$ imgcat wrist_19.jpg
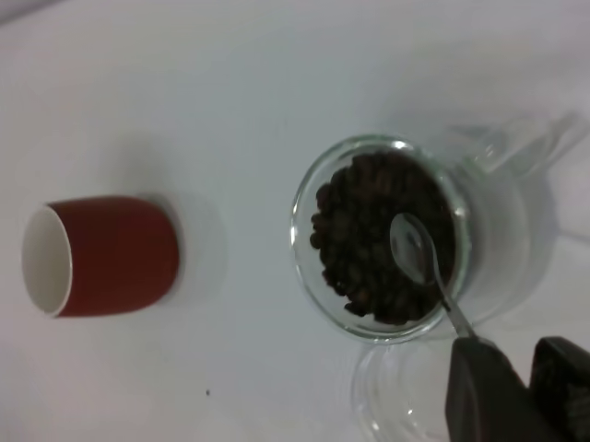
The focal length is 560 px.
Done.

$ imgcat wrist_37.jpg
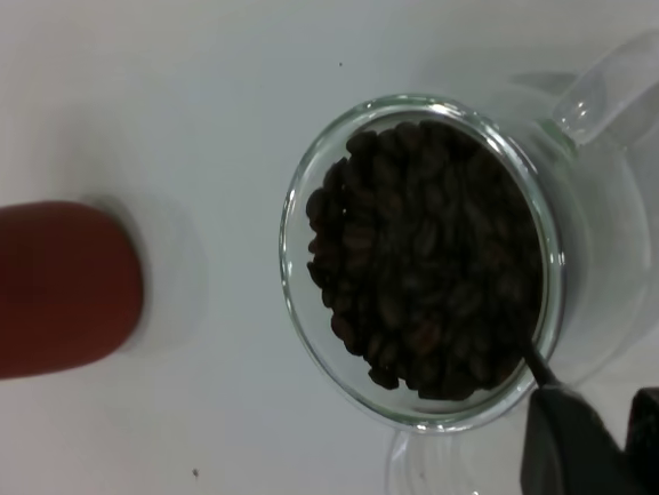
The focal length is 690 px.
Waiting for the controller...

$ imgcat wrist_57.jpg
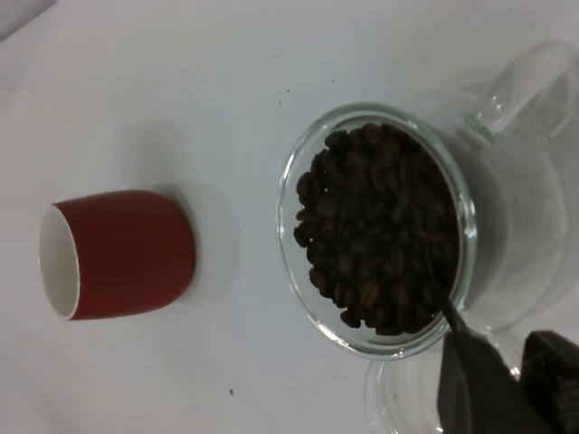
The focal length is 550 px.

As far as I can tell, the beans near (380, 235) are twenty centimetres from the camera.
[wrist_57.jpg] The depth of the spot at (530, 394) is twelve centimetres.
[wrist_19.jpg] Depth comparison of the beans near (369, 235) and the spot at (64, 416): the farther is the spot at (64, 416).
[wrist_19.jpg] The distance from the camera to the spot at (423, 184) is twenty-three centimetres.
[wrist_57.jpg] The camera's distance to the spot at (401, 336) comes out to nineteen centimetres.
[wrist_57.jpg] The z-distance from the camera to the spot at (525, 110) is twenty-two centimetres.
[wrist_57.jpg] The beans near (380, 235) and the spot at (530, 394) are nine centimetres apart.
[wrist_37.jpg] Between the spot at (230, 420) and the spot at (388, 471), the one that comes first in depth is the spot at (388, 471).
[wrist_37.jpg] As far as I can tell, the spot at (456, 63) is twenty-five centimetres from the camera.
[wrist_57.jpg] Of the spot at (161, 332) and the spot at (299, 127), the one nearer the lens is the spot at (299, 127).
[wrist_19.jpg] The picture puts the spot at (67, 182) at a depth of fifty-five centimetres.
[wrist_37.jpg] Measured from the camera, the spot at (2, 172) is forty-eight centimetres away.
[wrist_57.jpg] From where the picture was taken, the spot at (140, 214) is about thirty-nine centimetres away.
